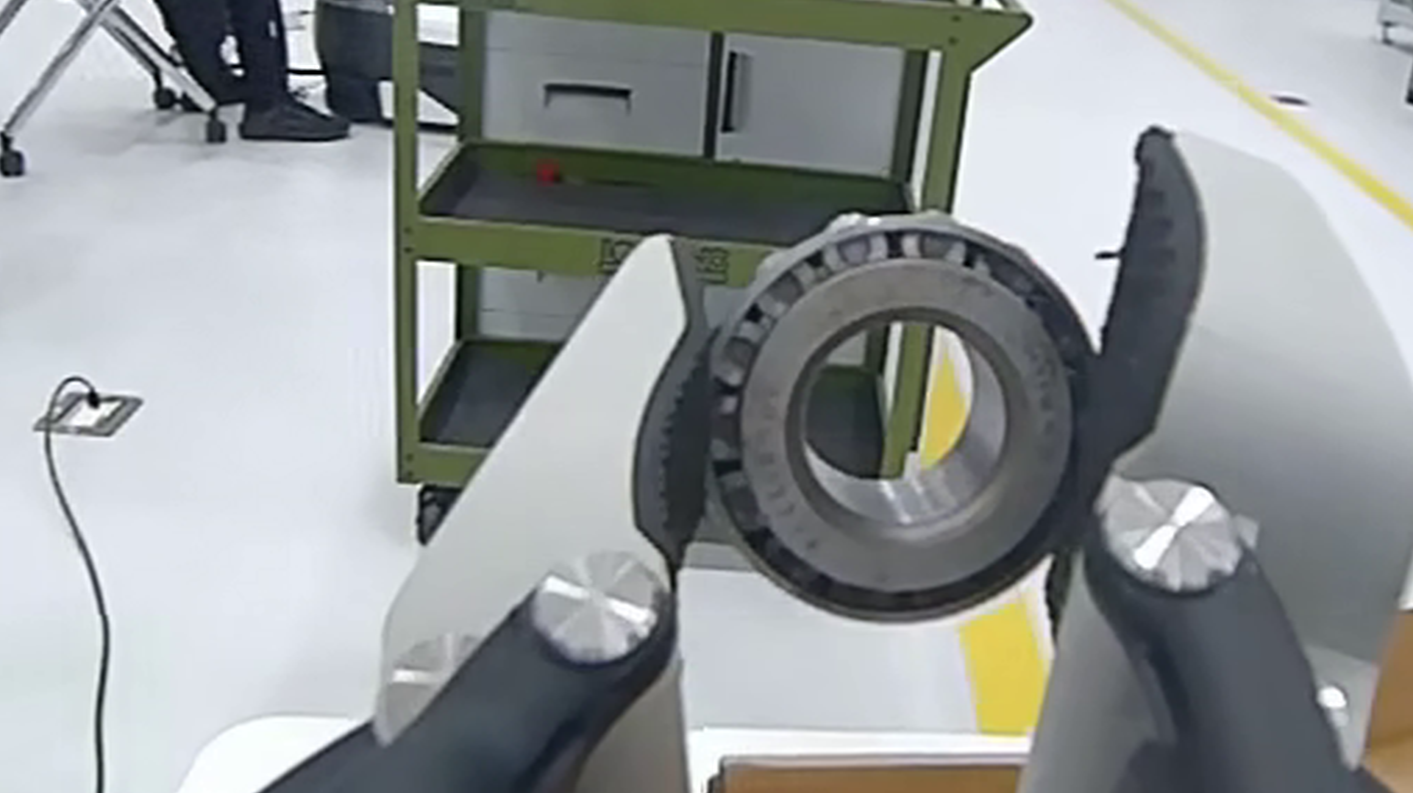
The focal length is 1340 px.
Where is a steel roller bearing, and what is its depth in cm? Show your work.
Position in the image: (924, 543)
Opposite edges: (893, 619), (908, 222)
Size in pixels = √((908 − 893)² + (619 − 222)²) = 397 px
Real size ≈ 3.6 cm
Depth = focal length × real size ÷ size in pixels = 1340 × 3.6 ÷ 397 = 12.2 cm
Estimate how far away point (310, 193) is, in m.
2.608
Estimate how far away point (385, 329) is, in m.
2.122
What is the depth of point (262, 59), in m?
2.809
